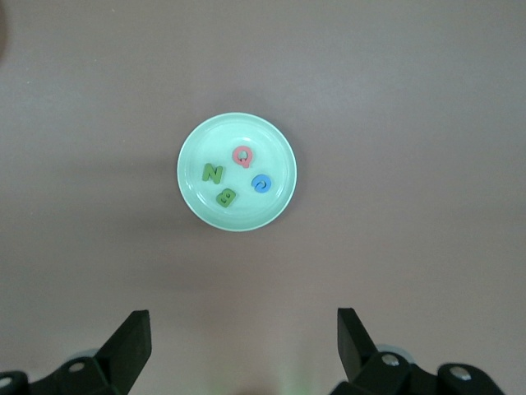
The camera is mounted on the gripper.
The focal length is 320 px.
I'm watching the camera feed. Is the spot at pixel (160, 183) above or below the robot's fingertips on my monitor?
above
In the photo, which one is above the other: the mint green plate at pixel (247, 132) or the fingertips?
the mint green plate at pixel (247, 132)
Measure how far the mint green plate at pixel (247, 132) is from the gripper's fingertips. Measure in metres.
0.407
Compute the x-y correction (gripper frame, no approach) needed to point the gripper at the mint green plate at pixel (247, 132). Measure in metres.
left: 0.014, up: 0.126
